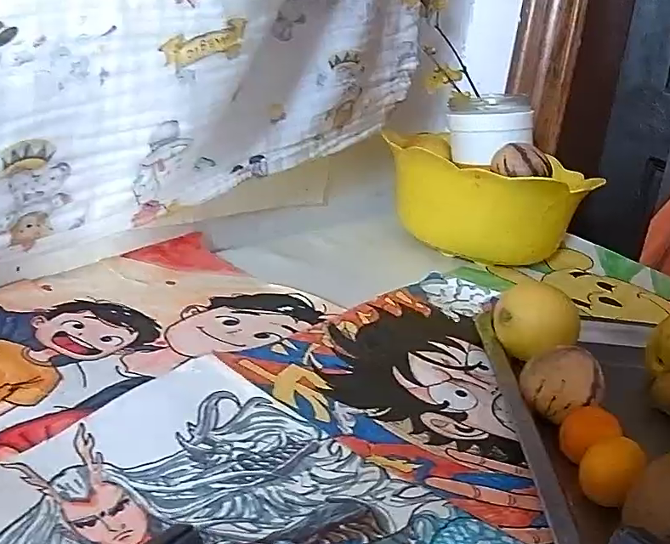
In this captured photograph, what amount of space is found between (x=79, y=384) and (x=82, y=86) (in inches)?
6.64

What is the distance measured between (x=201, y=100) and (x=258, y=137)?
0.091 metres

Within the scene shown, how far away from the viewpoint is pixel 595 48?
30.26 inches

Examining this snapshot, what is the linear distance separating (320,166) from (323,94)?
0.300 ft

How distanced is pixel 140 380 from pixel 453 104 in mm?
394

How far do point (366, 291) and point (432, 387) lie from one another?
0.467ft

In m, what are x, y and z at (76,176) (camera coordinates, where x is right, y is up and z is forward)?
(-0.156, 0.062, 0.357)

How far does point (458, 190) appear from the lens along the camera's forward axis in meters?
0.540

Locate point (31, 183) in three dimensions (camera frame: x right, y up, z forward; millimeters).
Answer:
(-175, 56, 332)

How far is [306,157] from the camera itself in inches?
21.19

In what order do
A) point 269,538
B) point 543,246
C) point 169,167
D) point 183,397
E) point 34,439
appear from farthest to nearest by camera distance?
point 543,246 > point 169,167 > point 183,397 > point 34,439 > point 269,538

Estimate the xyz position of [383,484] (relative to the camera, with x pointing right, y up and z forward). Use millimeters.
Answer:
(20, -92, 262)

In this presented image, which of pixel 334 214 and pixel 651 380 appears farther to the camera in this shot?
pixel 334 214

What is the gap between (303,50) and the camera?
0.509 m

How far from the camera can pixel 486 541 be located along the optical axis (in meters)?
0.233

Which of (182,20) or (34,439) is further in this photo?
(182,20)

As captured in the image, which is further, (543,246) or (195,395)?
(543,246)

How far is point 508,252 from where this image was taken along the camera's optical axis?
1.863 ft

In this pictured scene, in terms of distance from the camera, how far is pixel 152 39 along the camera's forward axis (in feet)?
1.186

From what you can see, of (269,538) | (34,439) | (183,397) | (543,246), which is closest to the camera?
(269,538)

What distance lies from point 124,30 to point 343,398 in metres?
0.250

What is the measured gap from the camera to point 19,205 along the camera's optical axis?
1.088ft

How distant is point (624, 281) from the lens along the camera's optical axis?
60.7 centimetres
